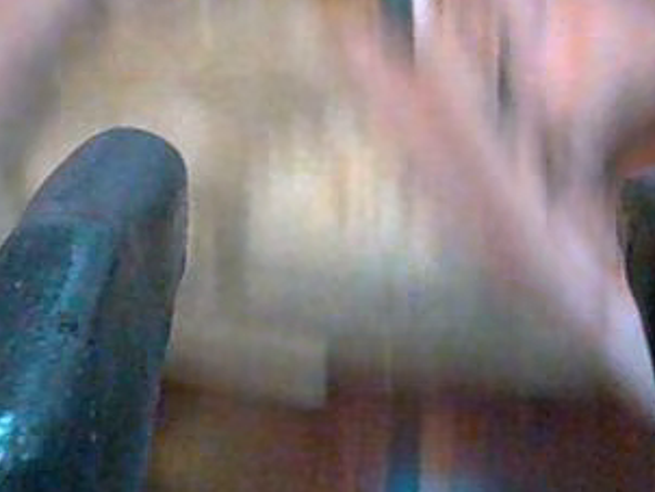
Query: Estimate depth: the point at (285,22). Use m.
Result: 0.296 m from the camera.
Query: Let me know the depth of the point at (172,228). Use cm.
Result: 9.3 cm, roughly.
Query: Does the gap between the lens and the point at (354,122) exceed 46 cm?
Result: nope
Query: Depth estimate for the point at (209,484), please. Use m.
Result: Maybe 0.868 m.
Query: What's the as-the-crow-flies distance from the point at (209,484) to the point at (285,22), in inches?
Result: It comes to 25.8 in.
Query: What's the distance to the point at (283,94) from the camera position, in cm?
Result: 30.5 cm.
